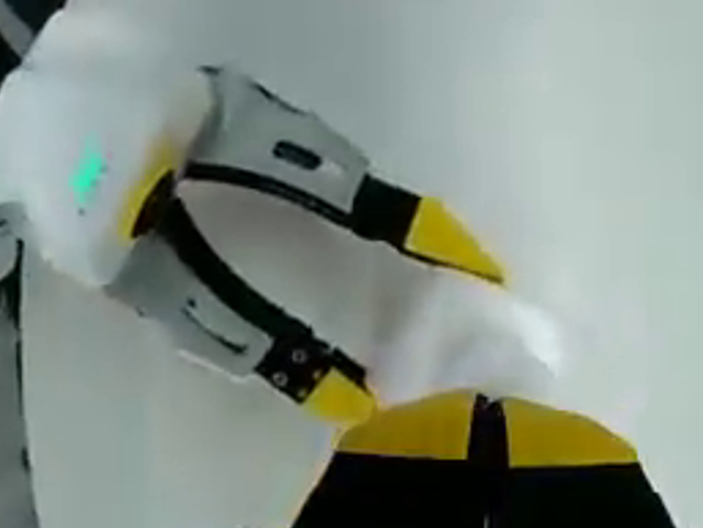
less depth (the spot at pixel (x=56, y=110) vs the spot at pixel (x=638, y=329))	spot at pixel (x=56, y=110)
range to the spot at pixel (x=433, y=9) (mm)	334
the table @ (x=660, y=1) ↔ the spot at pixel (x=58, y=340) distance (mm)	457
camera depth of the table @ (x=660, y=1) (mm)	311
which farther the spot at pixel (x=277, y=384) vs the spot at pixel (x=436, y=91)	spot at pixel (x=436, y=91)
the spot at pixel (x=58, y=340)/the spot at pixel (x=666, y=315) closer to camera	spot at pixel (x=666, y=315)
